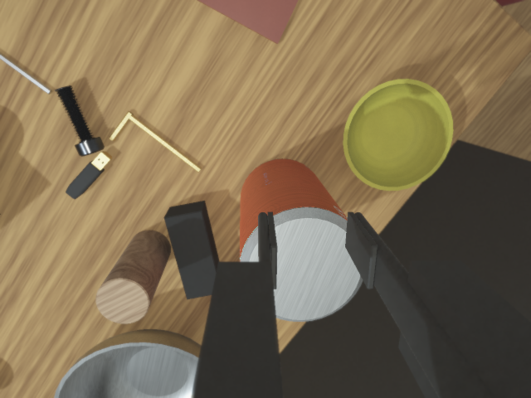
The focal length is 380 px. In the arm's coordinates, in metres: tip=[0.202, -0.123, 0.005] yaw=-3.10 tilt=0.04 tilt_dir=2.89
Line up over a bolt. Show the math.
Bolt: at (80, 123)
Where the gripper would land: (300, 209)
Offset right in the image ≈ -0.142 m
Offset up in the image ≈ 0.029 m
Image right, in the arm's axes = (cos(yaw), sin(yaw)) = (cos(-3.10), sin(-3.10)) = (-0.999, -0.042)
Image up, in the arm's axes = (-sin(yaw), cos(yaw)) = (0.042, -0.999)
Move = offset right * image right + offset up * image up = -0.142 * (-0.999, -0.042) + 0.029 * (0.042, -0.999) = (0.143, -0.023) m
New position = tip + move = (0.202, -0.123) + (0.143, -0.023) = (0.345, -0.146) m
Length of the move = sqrt(0.143^2 + (-0.023)^2) = 0.145 m
Lined up already (within 0.02 m)? 0.145 >= 0.02, so no
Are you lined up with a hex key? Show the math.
Hex key: at (153, 135)
Where the gripper would land: (300, 209)
Offset right in the image ≈ -0.093 m
Offset up in the image ≈ 0.019 m
Image right, in the arm's axes = (cos(yaw), sin(yaw)) = (cos(-3.10), sin(-3.10)) = (-0.999, -0.042)
Image up, in the arm's axes = (-sin(yaw), cos(yaw)) = (0.042, -0.999)
Move = offset right * image right + offset up * image up = -0.093 * (-0.999, -0.042) + 0.019 * (0.042, -0.999) = (0.094, -0.015) m
New position = tip + move = (0.202, -0.123) + (0.094, -0.015) = (0.296, -0.138) m
Length of the move = sqrt(0.094^2 + (-0.015)^2) = 0.095 m
Lined up (within 0.02 m)? 0.095 >= 0.02, so no
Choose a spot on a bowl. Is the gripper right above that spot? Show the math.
Bowl: at (397, 134)
Where the gripper would land: (300, 209)
Offset right in the image ≈ 0.092 m
Offset up in the image ≈ 0.020 m
Image right, in the arm's axes = (cos(yaw), sin(yaw)) = (cos(-3.10), sin(-3.10)) = (-0.999, -0.042)
Image up, in the arm's axes = (-sin(yaw), cos(yaw)) = (0.042, -0.999)
Move = offset right * image right + offset up * image up = 0.092 * (-0.999, -0.042) + 0.020 * (0.042, -0.999) = (-0.091, -0.024) m
New position = tip + move = (0.202, -0.123) + (-0.091, -0.024) = (0.111, -0.147) m
Length of the move = sqrt((-0.091)^2 + (-0.024)^2) = 0.094 m
Lined up (within 0.02 m)? 0.094 >= 0.02, so no
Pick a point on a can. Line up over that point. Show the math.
Can: at (300, 240)
Where the gripper would land: (300, 209)
Offset right in the image ≈ 0.000 m
Offset up in the image ≈ -0.014 m
Image right, in the arm's axes = (cos(yaw), sin(yaw)) = (cos(-3.10), sin(-3.10)) = (-0.999, -0.042)
Image up, in the arm's axes = (-sin(yaw), cos(yaw)) = (0.042, -0.999)
Move = offset right * image right + offset up * image up = 0.000 * (-0.999, -0.042) + (-0.014) * (0.042, -0.999) = (-0.001, 0.014) m
New position = tip + move = (0.202, -0.123) + (-0.001, 0.014) = (0.201, -0.109) m
Length of the move = sqrt((-0.001)^2 + 0.014^2) = 0.014 m
Lined up already (within 0.02 m)? 0.014 < 0.02, so yes
